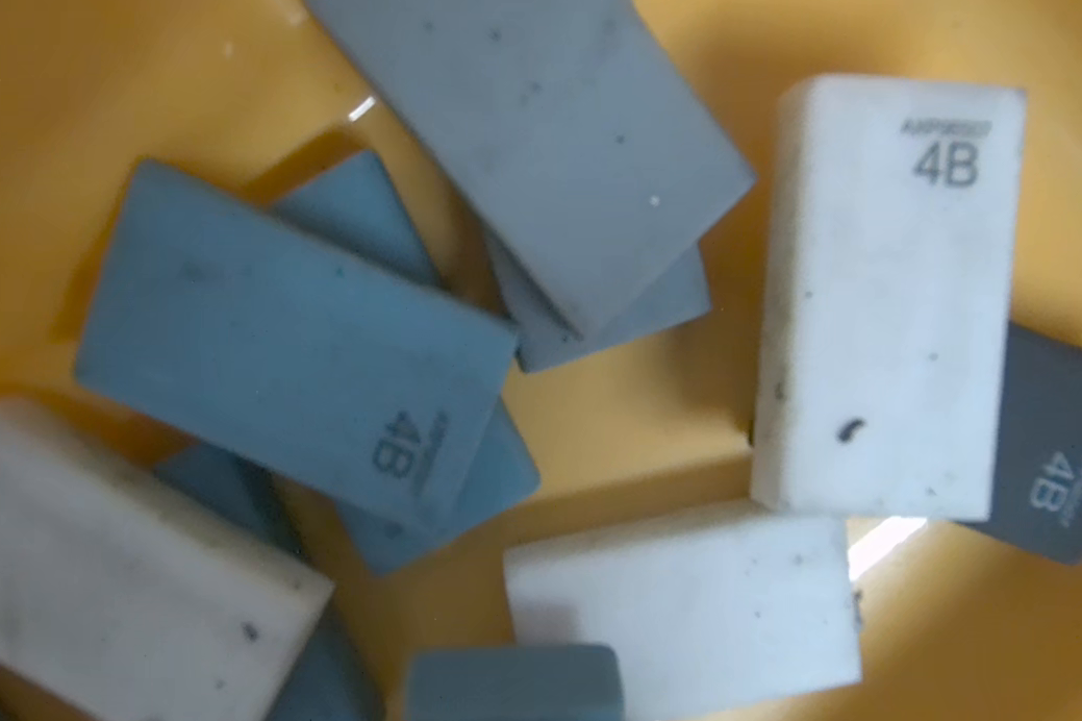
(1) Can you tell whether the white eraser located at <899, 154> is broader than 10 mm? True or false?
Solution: true
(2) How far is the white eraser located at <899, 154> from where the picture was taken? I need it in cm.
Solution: about 7.8 cm
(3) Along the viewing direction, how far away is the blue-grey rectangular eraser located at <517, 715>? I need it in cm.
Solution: about 7.9 cm
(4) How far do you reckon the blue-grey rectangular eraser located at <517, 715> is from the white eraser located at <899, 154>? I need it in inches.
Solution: about 2.8 in
